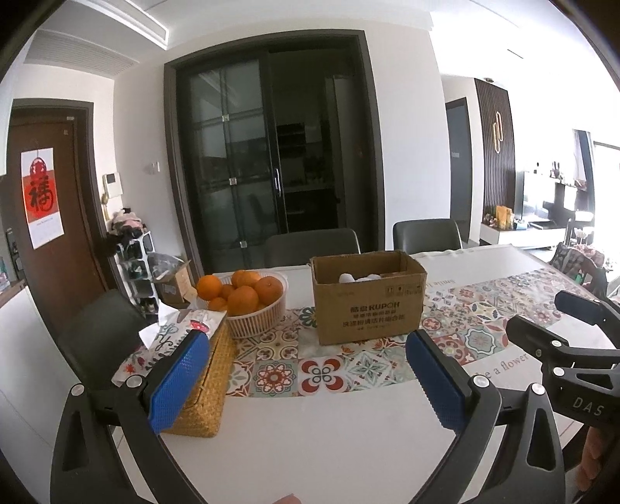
est. distance the spot at [347, 100] to the spot at [117, 234] (feet): 6.8
camera-to-spot at [117, 234] distance (feet): 4.6
the spot at [448, 201] depth (feet): 5.3
